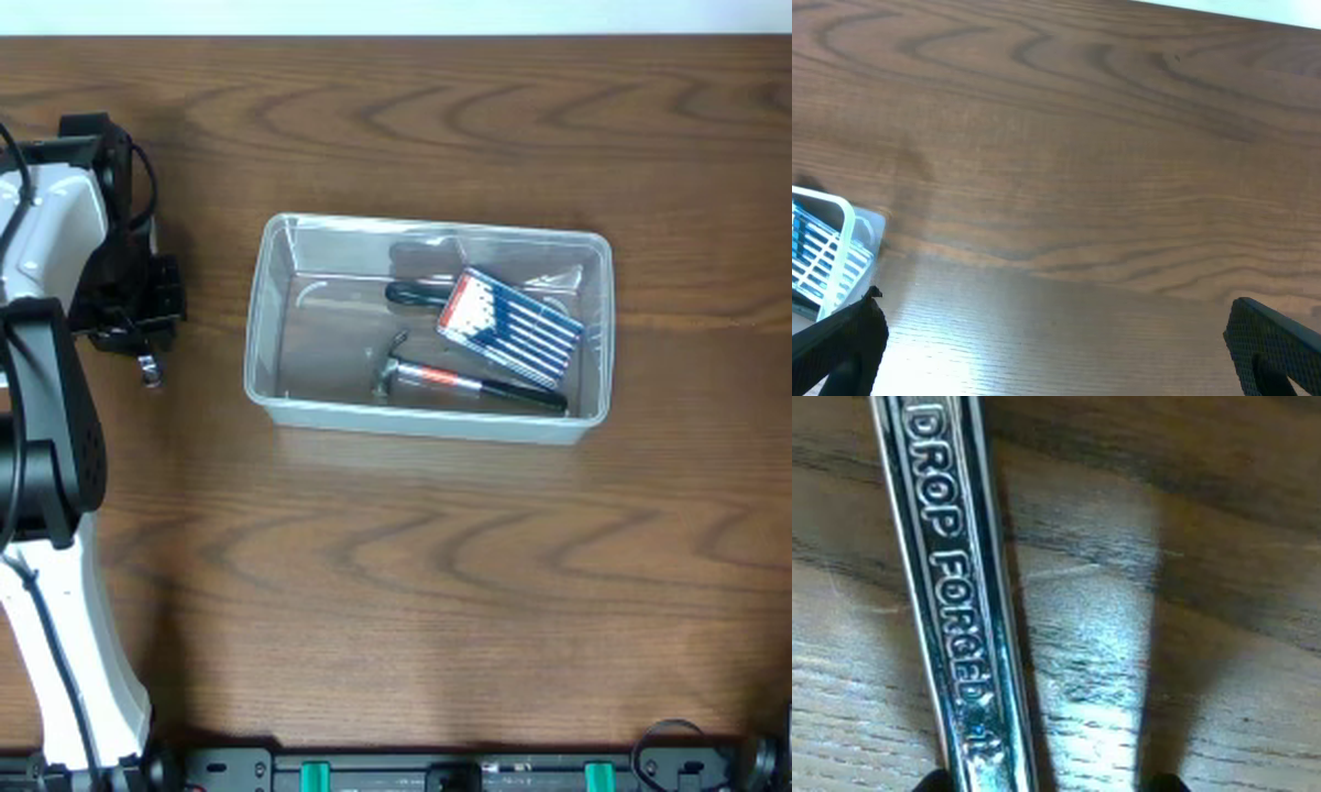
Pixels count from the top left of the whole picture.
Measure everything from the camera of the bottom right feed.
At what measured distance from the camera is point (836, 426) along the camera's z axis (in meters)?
0.070

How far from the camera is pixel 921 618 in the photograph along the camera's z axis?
7.9 centimetres

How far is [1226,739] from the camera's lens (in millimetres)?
94

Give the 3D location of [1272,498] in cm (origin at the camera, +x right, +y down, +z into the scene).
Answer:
(2.4, -1.1, 7.4)

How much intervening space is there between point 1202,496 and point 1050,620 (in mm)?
24

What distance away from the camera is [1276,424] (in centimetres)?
6.9

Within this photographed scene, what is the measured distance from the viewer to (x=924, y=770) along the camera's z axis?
98 mm

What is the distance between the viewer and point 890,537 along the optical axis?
0.254ft

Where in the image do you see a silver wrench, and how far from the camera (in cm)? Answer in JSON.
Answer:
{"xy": [931, 548], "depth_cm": 7.4}

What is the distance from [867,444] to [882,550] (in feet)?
0.042

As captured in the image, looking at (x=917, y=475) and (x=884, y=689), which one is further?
(x=884, y=689)

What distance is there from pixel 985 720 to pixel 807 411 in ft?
0.137

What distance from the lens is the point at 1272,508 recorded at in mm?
74

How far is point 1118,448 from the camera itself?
0.233ft

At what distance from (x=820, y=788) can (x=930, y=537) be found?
49mm

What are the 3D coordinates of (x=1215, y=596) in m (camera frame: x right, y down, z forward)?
(0.019, 0.000, 0.081)
